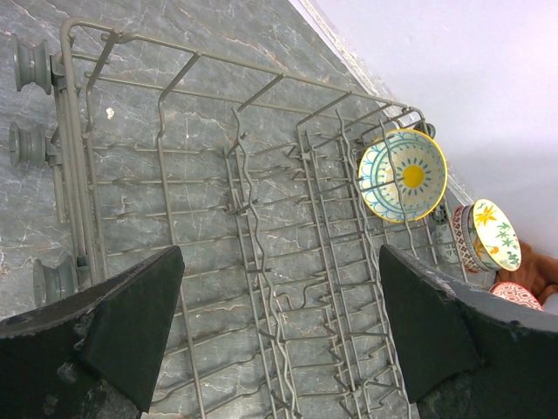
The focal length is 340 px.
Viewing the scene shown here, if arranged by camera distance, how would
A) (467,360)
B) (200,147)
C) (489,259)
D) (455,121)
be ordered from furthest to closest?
1. (455,121)
2. (489,259)
3. (200,147)
4. (467,360)

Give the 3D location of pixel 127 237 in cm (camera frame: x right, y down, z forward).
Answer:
(-12.9, 2.4, 27.8)

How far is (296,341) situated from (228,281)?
104 millimetres

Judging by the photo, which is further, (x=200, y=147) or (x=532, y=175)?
(x=532, y=175)

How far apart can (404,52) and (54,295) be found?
0.532m

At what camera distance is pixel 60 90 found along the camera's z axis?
0.191 metres

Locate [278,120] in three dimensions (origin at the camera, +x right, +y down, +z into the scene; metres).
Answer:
(-0.007, -0.109, 0.423)

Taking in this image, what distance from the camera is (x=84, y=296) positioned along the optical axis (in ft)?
0.313

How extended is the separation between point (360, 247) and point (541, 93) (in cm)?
35.7

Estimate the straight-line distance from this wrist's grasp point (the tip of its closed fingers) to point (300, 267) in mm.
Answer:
250

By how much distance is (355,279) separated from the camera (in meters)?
0.450

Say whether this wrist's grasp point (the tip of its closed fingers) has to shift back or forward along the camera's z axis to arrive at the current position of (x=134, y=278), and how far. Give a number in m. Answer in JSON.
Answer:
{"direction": "back", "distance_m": 0.040}

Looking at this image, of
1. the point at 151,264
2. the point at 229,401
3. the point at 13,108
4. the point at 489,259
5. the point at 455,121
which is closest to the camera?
the point at 151,264

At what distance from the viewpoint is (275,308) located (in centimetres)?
35.7

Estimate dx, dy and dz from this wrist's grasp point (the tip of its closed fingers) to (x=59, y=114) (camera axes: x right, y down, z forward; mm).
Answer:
(-127, -73, 44)

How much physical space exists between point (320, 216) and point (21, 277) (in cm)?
30.6

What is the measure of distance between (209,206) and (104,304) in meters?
0.247

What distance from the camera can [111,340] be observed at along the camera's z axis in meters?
0.093

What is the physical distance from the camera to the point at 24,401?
66 mm

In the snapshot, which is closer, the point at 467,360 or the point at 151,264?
the point at 467,360

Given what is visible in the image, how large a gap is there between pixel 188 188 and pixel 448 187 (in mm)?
579

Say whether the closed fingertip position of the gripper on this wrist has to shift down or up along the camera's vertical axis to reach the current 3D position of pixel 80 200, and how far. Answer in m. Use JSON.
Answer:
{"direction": "up", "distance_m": 0.024}

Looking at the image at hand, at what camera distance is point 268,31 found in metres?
0.448

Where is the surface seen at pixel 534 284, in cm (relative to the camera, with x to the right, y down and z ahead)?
(61.8, 18.6, 83.3)

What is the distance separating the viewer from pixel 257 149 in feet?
1.281

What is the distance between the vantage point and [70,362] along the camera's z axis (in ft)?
0.252

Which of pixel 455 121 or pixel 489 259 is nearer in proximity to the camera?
pixel 489 259
